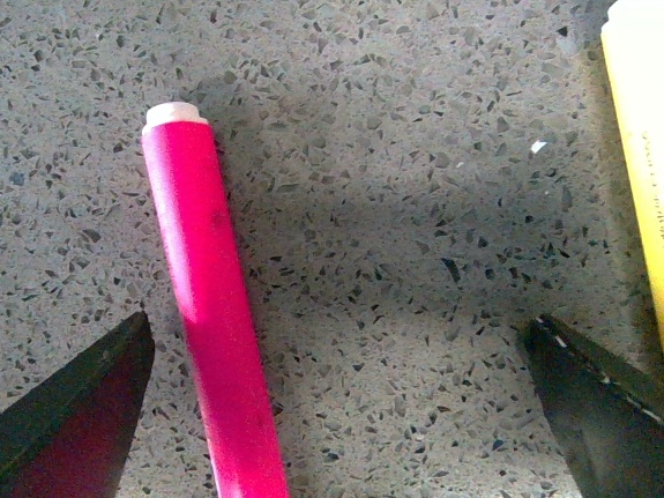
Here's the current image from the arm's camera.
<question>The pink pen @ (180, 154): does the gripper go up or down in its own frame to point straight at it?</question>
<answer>For pointing at the pink pen @ (180, 154), the required vertical shift in the gripper's frame is up.</answer>
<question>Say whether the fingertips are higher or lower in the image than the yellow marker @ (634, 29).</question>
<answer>In the image, the fingertips appear lower than the yellow marker @ (634, 29).</answer>
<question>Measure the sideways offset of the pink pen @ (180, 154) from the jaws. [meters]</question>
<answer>Centering the tool tip on the pink pen @ (180, 154) calls for a sideways translation of 0.032m to the left.</answer>
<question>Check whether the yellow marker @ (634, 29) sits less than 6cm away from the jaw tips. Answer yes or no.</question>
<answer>No</answer>
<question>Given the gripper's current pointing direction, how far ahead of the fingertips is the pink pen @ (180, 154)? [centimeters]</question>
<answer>The forward distance from the fingertips along the tool axis to the pink pen @ (180, 154) is 1.6cm.</answer>
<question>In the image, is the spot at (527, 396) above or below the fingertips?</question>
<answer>In the image, the spot at (527, 396) is below the fingertips.</answer>
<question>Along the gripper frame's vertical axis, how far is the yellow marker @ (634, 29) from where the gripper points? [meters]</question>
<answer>The up/down offset of the yellow marker @ (634, 29) from the tool axis, in the gripper's frame, is 0.058m up.</answer>
